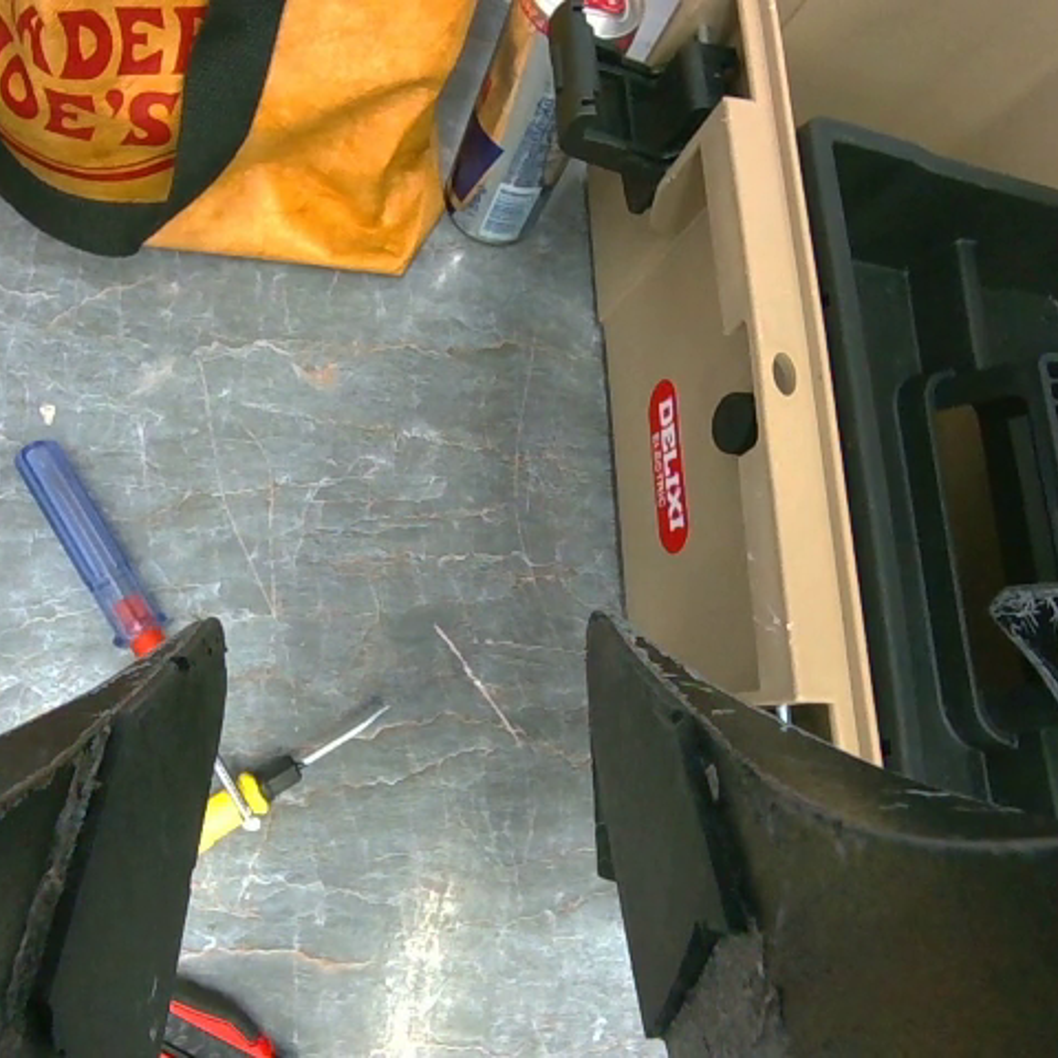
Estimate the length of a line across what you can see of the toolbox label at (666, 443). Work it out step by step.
Real size: about 7.9 cm
Edge pixels: (661, 380), (675, 553)
Size in pixels = sqrt((675 - 661)^2 + (553 - 380)^2) = 174 px
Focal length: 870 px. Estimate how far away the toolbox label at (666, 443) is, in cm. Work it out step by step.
Distance from the camera = focal length * real size / size in pixels = 870 * 7.9 / 174 = 39.5 cm
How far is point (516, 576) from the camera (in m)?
0.42
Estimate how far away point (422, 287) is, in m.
0.45
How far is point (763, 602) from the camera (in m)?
0.27
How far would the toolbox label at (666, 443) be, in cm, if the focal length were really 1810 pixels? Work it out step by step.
Distance from the camera = focal length * real size / size in pixels = 1810 * 7.9 / 174 = 82.2 cm
